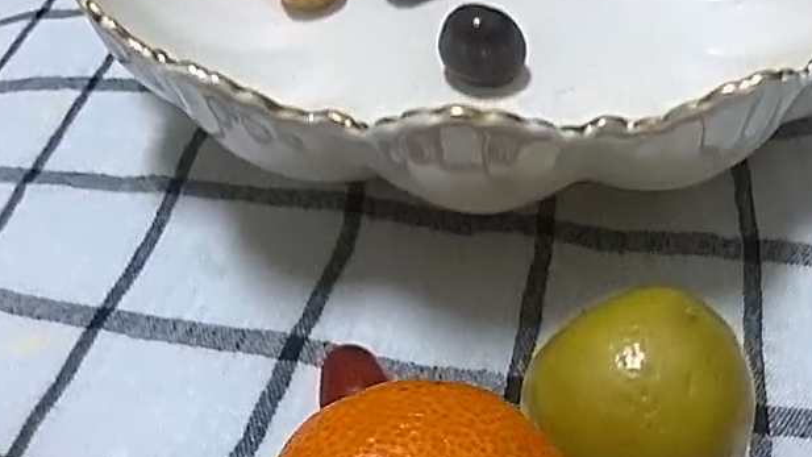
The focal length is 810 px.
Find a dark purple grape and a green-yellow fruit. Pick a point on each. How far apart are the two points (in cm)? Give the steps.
Dark purple grape: at (477, 44), depth: about 24.2 cm
Green-yellow fruit: at (638, 389), depth: about 14.3 cm
Offset across the image: about 9.5 cm
Depth offset = 24.2 - 14.3 = 9.9 cm
Distance = sqrt(offset across the image^2 + depth offset^2) = sqrt(9.5^2 + 9.9^2) = 13.7 cm
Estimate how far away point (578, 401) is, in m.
0.147
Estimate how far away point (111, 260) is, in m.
0.235
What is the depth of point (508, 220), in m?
0.227
